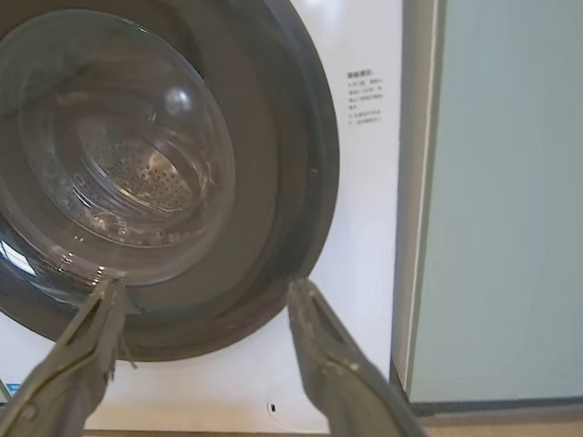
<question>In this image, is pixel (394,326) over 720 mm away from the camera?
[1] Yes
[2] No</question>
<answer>[2] No</answer>
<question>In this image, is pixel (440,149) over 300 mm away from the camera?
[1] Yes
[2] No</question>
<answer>[1] Yes</answer>
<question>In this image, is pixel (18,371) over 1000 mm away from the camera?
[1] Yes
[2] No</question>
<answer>[2] No</answer>
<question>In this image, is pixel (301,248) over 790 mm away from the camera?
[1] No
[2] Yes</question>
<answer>[1] No</answer>
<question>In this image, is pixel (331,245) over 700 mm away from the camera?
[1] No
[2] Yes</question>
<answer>[1] No</answer>
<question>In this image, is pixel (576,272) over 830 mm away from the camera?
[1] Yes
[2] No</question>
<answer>[2] No</answer>
